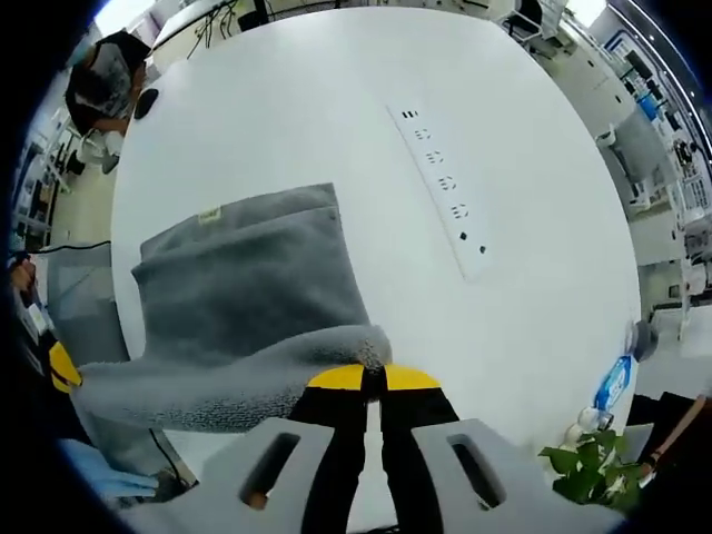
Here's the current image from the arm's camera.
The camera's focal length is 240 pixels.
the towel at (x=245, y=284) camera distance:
24.6 centimetres
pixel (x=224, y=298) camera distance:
24.3 centimetres
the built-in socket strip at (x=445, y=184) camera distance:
29.3 centimetres
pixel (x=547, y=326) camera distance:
28.0 centimetres
